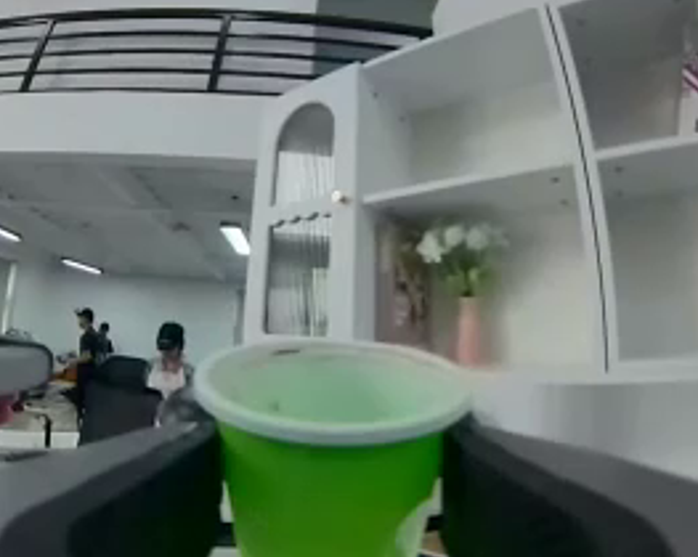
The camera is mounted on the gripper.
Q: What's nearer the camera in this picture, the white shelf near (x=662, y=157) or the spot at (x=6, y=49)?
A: the white shelf near (x=662, y=157)
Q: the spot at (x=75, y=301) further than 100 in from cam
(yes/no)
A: yes
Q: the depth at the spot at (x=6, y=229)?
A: 425.0 cm
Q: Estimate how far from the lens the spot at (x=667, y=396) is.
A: 79.6 cm
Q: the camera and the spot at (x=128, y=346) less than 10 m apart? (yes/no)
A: yes
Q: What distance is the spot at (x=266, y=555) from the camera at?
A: 10.3 cm
